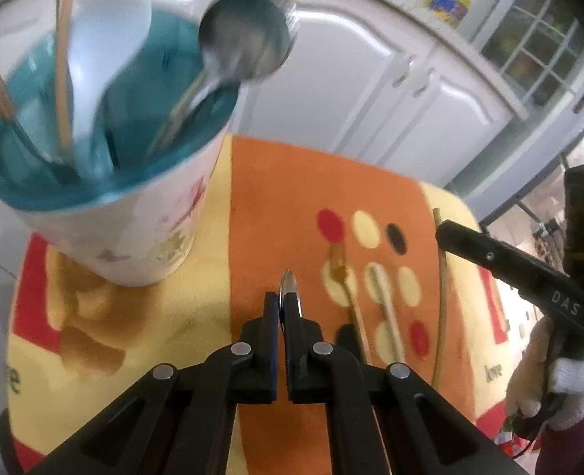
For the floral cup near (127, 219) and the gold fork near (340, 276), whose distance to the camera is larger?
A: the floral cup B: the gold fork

B

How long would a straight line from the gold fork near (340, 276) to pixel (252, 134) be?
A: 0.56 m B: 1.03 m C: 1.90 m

A

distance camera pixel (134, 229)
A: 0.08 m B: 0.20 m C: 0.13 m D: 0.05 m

A

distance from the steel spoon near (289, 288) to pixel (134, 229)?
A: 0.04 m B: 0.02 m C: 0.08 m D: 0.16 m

C

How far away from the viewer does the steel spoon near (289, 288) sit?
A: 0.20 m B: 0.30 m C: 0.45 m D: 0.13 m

D

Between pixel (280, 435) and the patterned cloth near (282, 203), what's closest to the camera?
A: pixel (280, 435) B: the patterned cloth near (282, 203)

A

